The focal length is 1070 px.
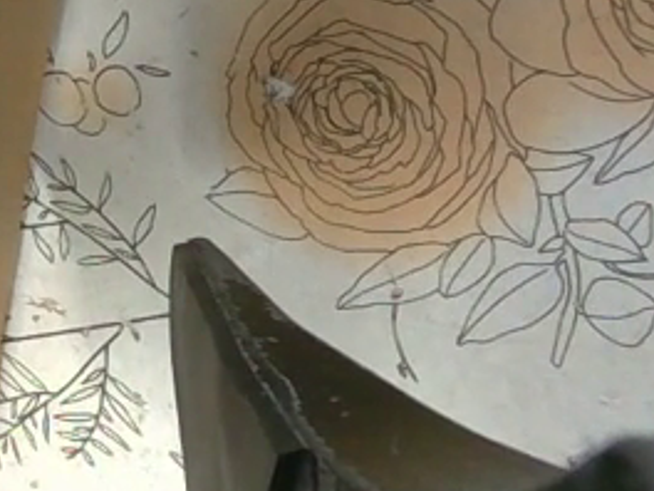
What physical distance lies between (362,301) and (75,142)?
0.051 m

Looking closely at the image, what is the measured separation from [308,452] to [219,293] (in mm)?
43

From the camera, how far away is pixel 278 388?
9.3cm

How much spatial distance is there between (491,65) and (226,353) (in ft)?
0.199

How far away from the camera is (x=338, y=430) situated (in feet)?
0.279

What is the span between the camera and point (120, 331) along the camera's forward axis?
18.0cm

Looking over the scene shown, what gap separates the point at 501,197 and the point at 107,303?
0.222 feet

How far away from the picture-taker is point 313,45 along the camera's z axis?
0.489 ft

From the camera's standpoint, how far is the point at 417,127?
149 millimetres

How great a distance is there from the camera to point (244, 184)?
6.34 inches

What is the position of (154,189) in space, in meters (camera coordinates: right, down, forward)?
(-0.027, -0.009, 0.166)

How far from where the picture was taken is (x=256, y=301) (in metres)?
0.118

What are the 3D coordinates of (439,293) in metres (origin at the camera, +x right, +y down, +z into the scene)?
(0.015, 0.006, 0.159)

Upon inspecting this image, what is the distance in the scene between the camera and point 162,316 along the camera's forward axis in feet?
0.576

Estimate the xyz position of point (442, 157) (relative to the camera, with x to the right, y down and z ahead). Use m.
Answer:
(0.014, -0.012, 0.150)

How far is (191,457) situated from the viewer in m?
0.126
